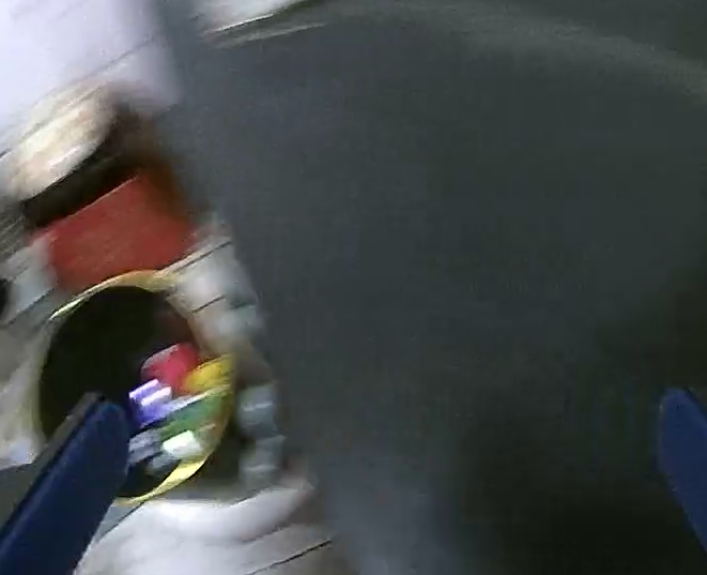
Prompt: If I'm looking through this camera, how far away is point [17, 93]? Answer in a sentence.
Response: I'd estimate 1.09 meters.

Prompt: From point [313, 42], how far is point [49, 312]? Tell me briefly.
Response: 1.00 meters or so.

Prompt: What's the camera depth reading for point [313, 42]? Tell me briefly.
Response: 0.39 meters, roughly.

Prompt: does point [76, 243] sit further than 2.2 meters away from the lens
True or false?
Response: false

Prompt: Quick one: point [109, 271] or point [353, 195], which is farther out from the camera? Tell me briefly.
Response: Farther: point [109, 271]

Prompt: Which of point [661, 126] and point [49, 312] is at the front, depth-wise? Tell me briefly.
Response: point [661, 126]

